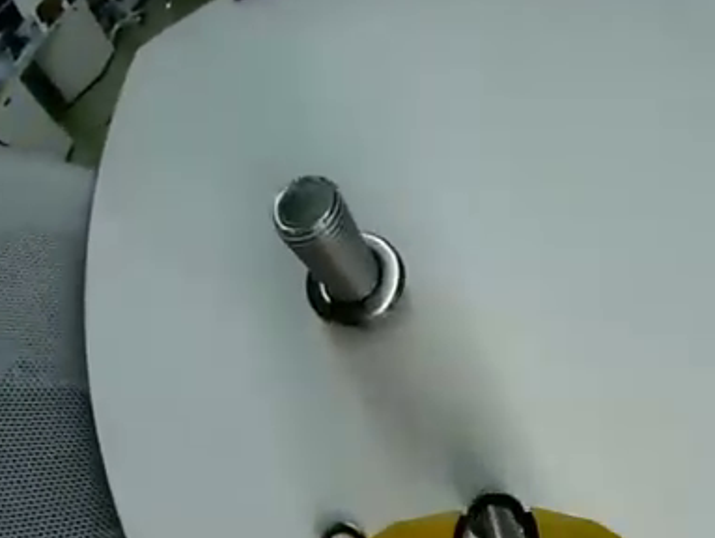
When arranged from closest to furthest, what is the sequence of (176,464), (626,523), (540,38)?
(626,523), (176,464), (540,38)

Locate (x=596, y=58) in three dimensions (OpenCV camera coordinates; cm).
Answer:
(13.2, -14.0, 18.9)

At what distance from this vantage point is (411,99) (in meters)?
0.20

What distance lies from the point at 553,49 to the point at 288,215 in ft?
0.67

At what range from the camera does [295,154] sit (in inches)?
7.95

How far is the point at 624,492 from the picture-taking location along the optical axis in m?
0.10

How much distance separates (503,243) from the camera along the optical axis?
151 mm

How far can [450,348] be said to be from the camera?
5.49 inches

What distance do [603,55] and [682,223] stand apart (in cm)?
13.0

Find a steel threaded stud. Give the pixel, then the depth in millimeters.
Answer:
(327,249), 108 millimeters

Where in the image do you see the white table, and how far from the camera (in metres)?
(637, 189), 0.146 metres

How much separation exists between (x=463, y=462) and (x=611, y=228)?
11.4 cm

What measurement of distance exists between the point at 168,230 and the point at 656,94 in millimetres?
289

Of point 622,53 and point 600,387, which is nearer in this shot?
point 600,387

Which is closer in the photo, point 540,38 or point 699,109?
point 699,109

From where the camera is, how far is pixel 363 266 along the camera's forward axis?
0.13 metres

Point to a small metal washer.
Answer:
[499, 531]

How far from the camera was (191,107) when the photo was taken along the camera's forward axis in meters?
0.26

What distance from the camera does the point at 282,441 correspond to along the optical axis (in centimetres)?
14.3

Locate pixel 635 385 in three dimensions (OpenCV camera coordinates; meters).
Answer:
(0.101, 0.041, 0.114)
